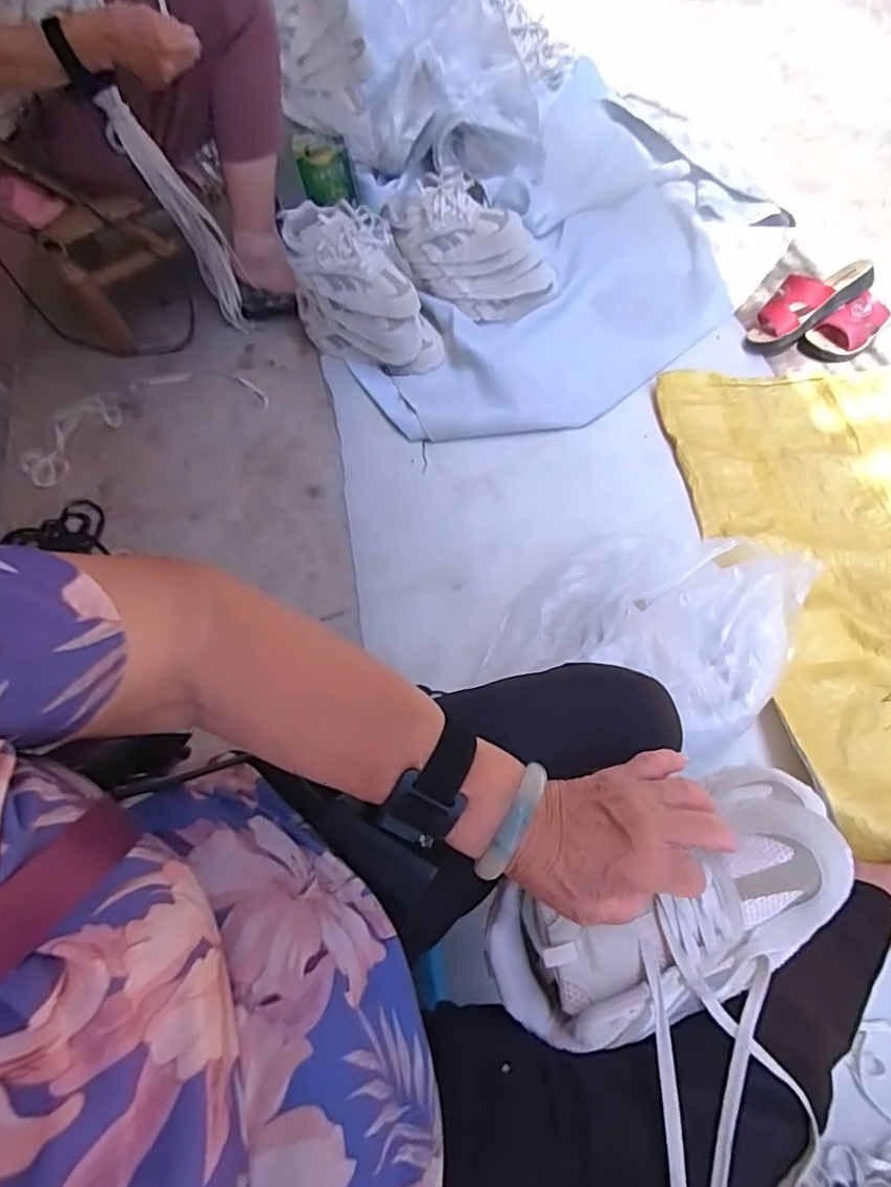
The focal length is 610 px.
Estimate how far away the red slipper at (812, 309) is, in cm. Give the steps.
Edges: (748, 349), (867, 260)
Real size across the line of sight ≈ 26.7 cm
Size in pixels = sqrt((867 - 748)^2 + (349 - 260)^2) = 149 px
Distance from the camera = focal length * real size / size in pixels = 610 * 26.7 / 149 = 109.3 cm
